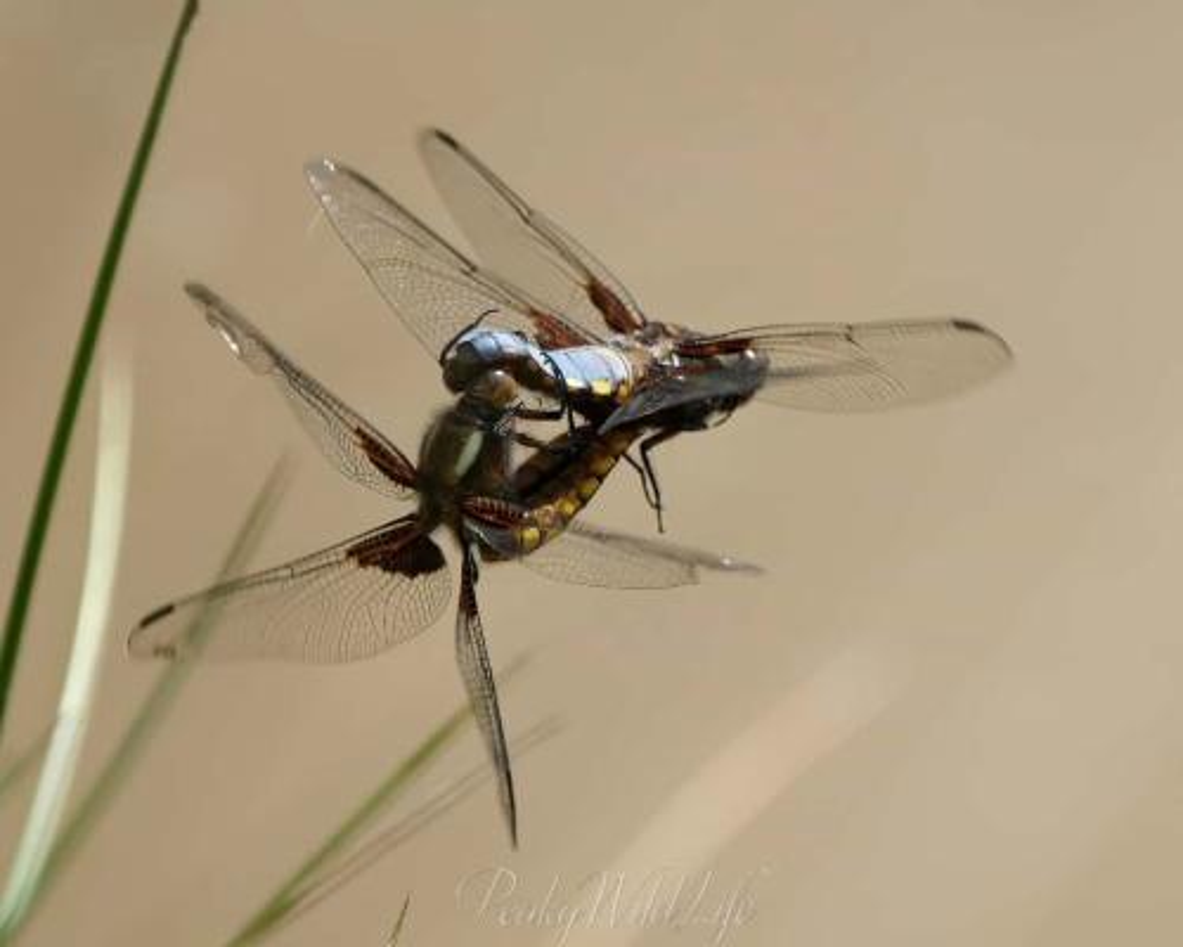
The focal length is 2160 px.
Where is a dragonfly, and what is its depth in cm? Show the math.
Location: (609, 327)
Endpoints: (315, 195), (992, 375)
Span in pixels = √((992 - 315)² + (375 - 195)²) = 701 px
Real span ≈ 7.1 cm
Depth = focal length · real span / span in pixels = 2160 · 7.1 / 701 = 21.9 cm
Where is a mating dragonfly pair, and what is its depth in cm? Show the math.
Location: (500, 379)
Endpoints: (131, 635), (968, 323)
Span in pixels = √((968 - 131)² + (635 - 323)²) = 893 px
Real span ≈ 8.9 cm
Depth = focal length · real span / span in pixels = 2160 · 8.9 / 893 = 21.5 cm
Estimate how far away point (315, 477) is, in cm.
33.3
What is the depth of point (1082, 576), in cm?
34.1
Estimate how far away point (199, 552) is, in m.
0.33
